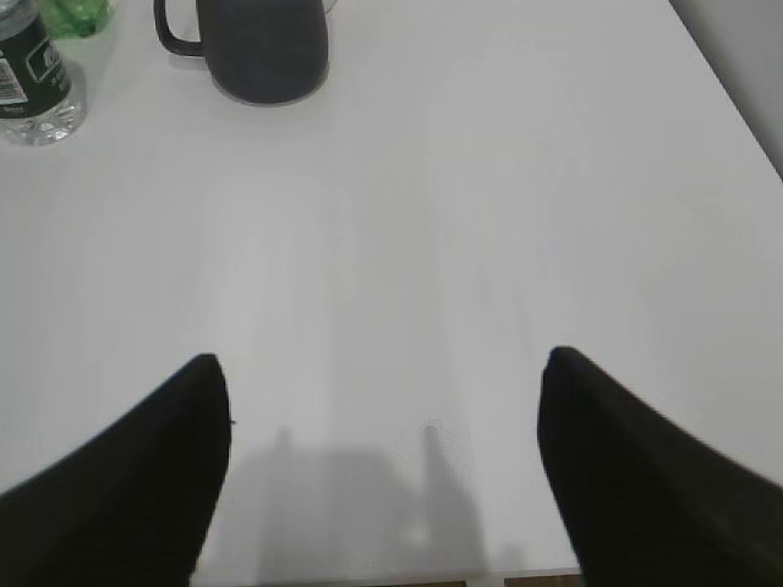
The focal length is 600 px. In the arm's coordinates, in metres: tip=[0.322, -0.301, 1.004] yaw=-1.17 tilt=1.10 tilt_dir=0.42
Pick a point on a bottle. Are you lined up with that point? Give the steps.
Bottle: pixel (42, 109)
Spot straight below the gripper: (395, 585)
Error right in the picture: about -0.213 m
Error up in the picture: about 0.261 m
Picture right, in the arm's axes = (cos(yaw), sin(yaw)) = (cos(-1.17), sin(-1.17)) = (0.390, -0.921)
Picture up, in the arm's axes = (-sin(yaw), cos(yaw)) = (0.921, 0.390)
Move = error right * picture right + error up * picture up = -0.213 * (0.390, -0.921) + 0.261 * (0.921, 0.390) = (0.157, 0.298) m
Target = tip + move = (0.322, -0.301) + (0.157, 0.298) = (0.479, -0.003) m
Distance to move = sqrt(0.157^2 + 0.298^2) = 0.337 m
Lined up (within 0.02 m)? 0.337 >= 0.02, so no
